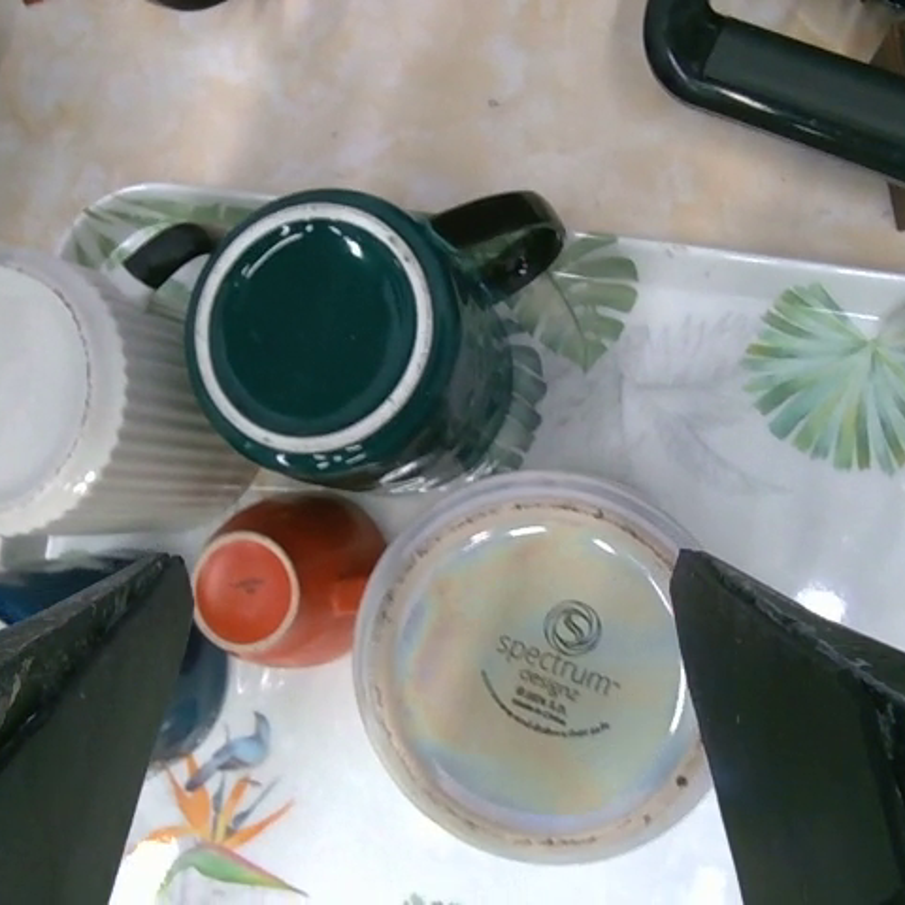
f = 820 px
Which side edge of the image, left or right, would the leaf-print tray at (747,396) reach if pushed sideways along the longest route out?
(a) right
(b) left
(b)
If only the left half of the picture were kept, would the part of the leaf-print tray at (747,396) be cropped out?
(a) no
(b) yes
(b)
